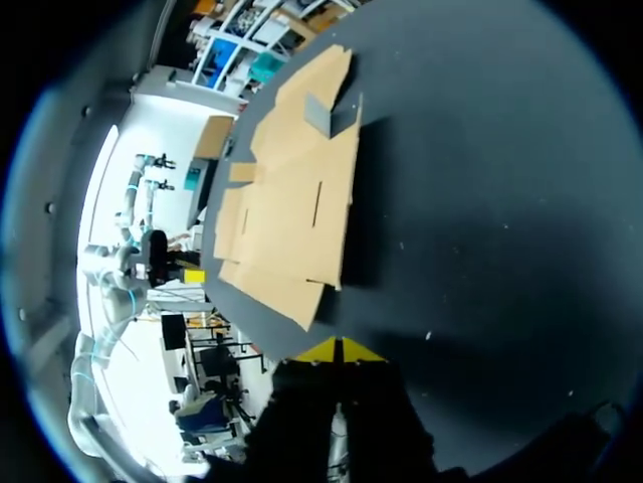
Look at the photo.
Between point (x=217, y=390) and point (x=267, y=326), the nearer to the camera turns out to be point (x=267, y=326).
As the crow flies, point (x=217, y=390) to point (x=267, y=326) is 286.5 centimetres.
Looking through the camera, point (x=373, y=255) is about 14.0 centimetres away.
The picture puts point (x=403, y=284) at a depth of 12.2 centimetres.
Straight-line distance, point (x=403, y=284) to point (x=502, y=228): 6.7 centimetres.
Looking at point (x=304, y=201) and point (x=505, y=171), what sits nearer the lens is point (x=505, y=171).
